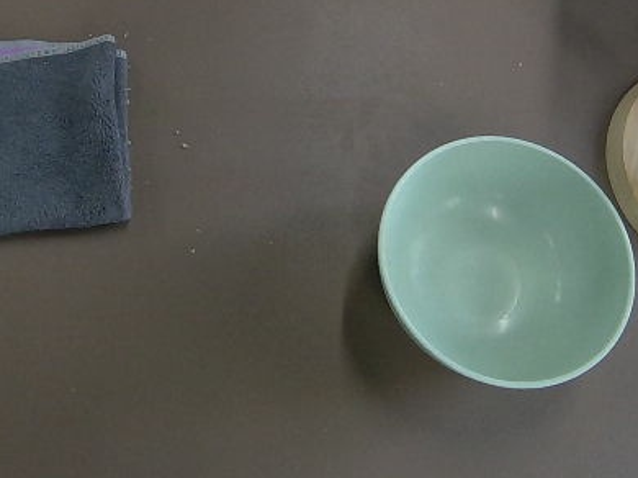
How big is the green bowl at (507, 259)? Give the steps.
True size ≈ 13.4 cm
Opposite edges: (386, 202), (626, 322)
Size in pixels = √((626 − 386)² + (322 − 202)²) = 268 px
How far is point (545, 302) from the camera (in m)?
0.425
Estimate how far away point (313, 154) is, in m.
0.472
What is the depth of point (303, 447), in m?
0.409
